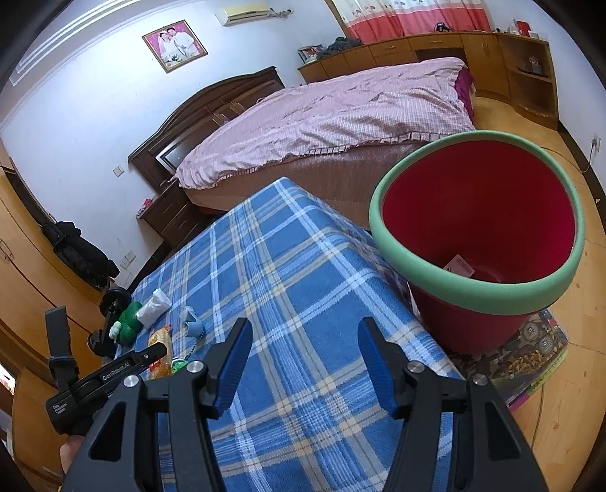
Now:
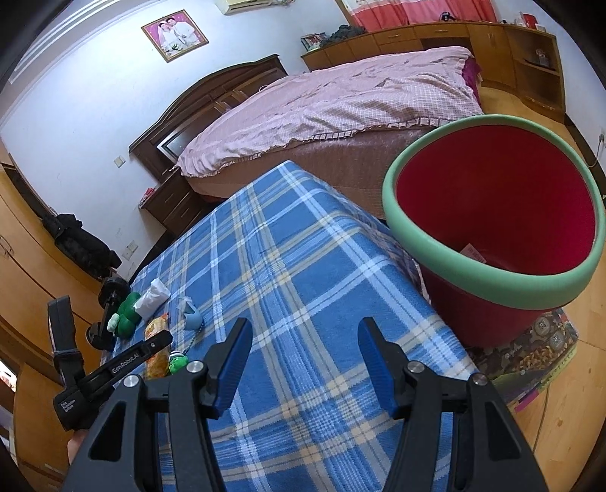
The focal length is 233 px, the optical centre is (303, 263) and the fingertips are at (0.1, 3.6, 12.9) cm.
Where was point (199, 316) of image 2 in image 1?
[200, 324]
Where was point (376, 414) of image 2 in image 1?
[361, 409]
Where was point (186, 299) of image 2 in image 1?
[187, 308]
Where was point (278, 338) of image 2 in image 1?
[274, 344]
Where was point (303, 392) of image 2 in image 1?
[296, 391]
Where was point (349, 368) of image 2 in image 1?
[337, 370]
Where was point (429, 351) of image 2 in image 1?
[408, 353]
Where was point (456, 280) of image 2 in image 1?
[439, 293]
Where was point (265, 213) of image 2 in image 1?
[262, 228]
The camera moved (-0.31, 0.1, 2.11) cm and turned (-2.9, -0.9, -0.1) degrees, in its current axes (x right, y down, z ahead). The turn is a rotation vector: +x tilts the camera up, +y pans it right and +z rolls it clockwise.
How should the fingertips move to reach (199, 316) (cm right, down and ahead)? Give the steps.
Match in image 1: (200, 324)
Lens distortion: small
Corrected for the turn = (200, 324) rotated by (2.9, 0.9, 0.1) degrees = (205, 311)
Parallax in x = 205 - 199 = 6 px, too small to triangulate
Depth ≈ 24.0 cm
Right of the camera ≈ -11.8 cm
Down from the camera ≈ 6.0 cm
From the fingertips = (right, down, depth) - fingertips = (-11.8, 6.0, 24.0) - (0.1, 3.6, 12.9) = (-11.9, 2.4, 11.1) cm
Would the fingertips close on that exact spot? no
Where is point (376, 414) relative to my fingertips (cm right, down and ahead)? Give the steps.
Match in image 1: (361, 409)
Lens distortion: too large to triangulate
Depth ≈ 11.5 cm
Right of the camera ≈ 4.4 cm
Down from the camera ≈ 9.2 cm
From the fingertips = (right, down, depth) - fingertips = (4.4, 9.2, 11.5) - (0.1, 3.6, 12.9) = (4.3, 5.6, -1.4) cm
Would the fingertips close on that exact spot? no
